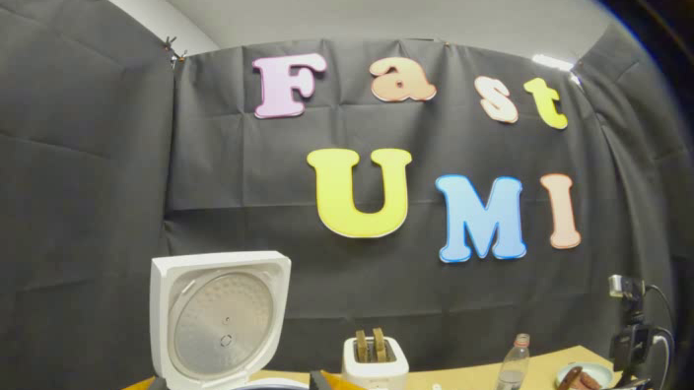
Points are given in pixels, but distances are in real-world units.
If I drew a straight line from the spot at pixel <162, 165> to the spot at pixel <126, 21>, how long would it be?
83.0 cm

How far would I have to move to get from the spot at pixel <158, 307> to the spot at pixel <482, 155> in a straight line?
115.4 cm

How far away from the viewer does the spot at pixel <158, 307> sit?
35.9 cm

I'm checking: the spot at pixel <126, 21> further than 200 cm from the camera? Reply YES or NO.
NO

